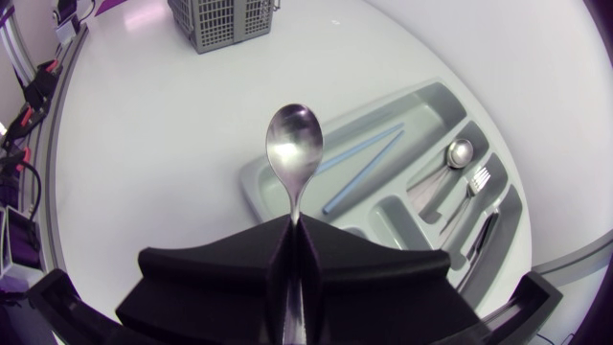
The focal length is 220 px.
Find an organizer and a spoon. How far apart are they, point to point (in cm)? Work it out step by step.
Organizer: at (377, 199), depth ≈ 18.8 cm
Spoon: at (294, 138), depth ≈ 10.7 cm
Gap across the image ≈ 8.8 cm
Depth gap = 18.8 - 10.7 = 8.1 cm
Distance = √(gap across the image² + depth gap²) = √(8.8² + 8.1²) = 12.0 cm
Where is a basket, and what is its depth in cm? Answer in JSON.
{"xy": [217, 23], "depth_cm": 27.2}
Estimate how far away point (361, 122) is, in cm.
23.9
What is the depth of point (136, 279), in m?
0.15
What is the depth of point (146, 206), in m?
0.19
